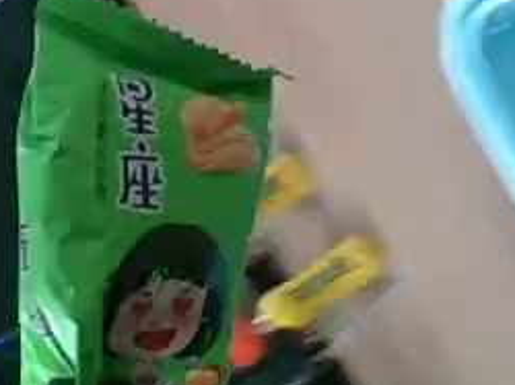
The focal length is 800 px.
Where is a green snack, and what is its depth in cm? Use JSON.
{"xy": [143, 132], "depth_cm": 14.6}
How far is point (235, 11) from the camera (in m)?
1.081
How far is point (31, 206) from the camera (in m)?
0.146
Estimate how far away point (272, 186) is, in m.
1.154
